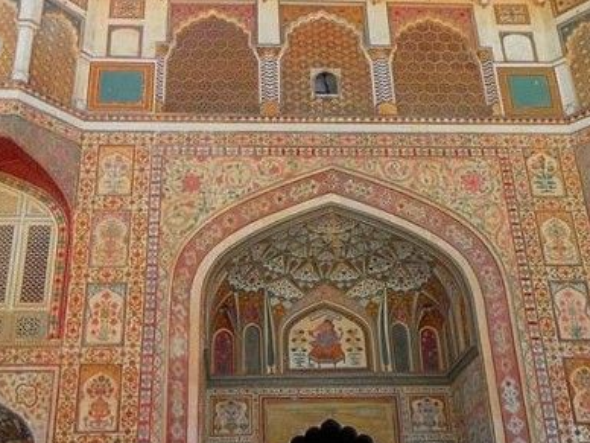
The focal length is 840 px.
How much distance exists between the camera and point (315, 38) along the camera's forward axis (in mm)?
11366

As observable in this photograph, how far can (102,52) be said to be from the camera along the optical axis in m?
10.8

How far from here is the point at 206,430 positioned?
31.9 feet

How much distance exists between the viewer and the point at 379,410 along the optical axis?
10266mm

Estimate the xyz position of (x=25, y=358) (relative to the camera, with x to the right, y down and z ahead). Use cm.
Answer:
(-277, 141, 860)

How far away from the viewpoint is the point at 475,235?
986cm

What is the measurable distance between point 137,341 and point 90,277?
931mm

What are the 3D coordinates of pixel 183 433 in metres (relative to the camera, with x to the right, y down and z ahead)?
(-1.12, 2.12, 8.38)

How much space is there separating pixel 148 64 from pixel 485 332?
5.31 meters

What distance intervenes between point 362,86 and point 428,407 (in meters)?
4.14

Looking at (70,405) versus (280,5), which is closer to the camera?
(70,405)

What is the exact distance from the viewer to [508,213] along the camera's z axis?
10.00 meters

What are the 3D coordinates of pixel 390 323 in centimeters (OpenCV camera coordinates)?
(122, 132, 1088)

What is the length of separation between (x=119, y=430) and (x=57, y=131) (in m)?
3.64

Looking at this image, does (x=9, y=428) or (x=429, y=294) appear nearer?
(x=9, y=428)

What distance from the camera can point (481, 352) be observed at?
30.4 ft

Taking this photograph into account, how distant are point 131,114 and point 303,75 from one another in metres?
2.29

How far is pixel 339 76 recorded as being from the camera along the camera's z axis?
1104 centimetres

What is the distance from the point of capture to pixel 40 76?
1005 centimetres

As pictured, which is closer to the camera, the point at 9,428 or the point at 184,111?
the point at 9,428

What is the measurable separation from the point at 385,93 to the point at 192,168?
270 centimetres
